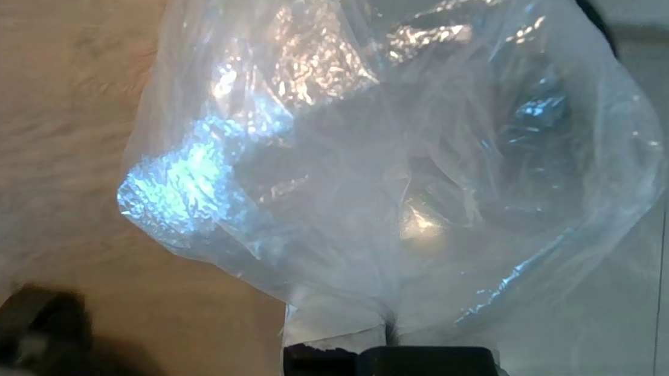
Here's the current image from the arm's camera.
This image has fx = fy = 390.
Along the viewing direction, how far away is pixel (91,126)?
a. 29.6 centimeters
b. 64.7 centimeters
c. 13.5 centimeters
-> b
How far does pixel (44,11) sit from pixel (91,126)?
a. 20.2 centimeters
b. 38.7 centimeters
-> a
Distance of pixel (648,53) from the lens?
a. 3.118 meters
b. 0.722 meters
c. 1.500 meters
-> b
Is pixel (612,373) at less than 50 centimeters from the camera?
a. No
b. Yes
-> a
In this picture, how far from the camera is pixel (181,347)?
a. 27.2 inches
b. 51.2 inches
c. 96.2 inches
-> a
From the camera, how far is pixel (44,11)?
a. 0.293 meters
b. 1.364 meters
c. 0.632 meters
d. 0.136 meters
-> c
